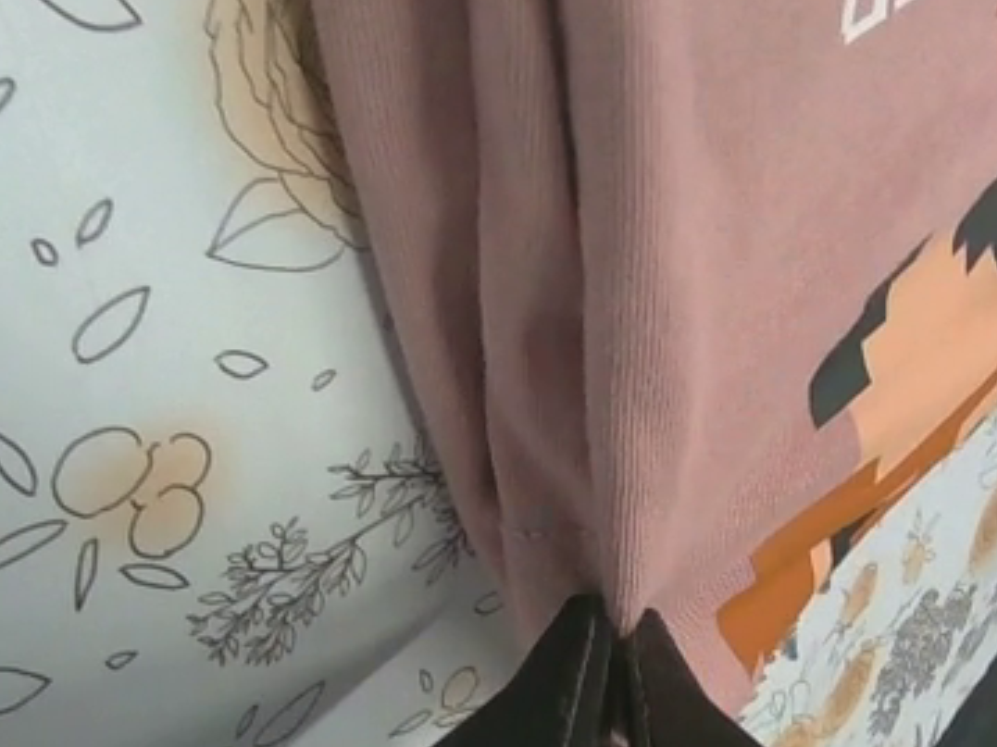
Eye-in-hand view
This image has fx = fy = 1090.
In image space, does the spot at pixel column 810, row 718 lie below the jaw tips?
Yes.
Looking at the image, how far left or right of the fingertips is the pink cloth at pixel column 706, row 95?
Best guess: 1.0 centimetres to the right.
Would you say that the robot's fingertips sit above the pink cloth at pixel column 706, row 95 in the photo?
No.
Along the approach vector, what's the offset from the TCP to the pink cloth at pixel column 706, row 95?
I'd say 2.3 centimetres.
